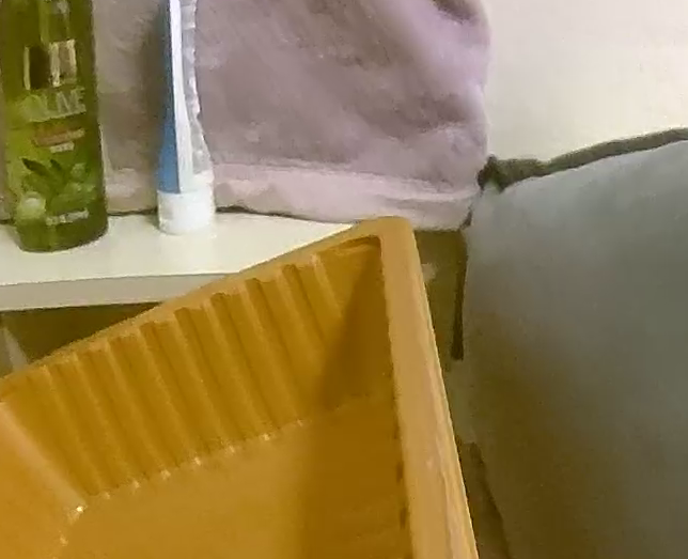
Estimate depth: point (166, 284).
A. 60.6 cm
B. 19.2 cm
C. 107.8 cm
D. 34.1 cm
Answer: D
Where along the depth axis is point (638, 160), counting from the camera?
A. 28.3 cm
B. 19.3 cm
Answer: A
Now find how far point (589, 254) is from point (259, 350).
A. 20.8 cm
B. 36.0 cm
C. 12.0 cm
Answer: C
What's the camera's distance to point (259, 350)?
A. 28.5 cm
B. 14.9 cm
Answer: A
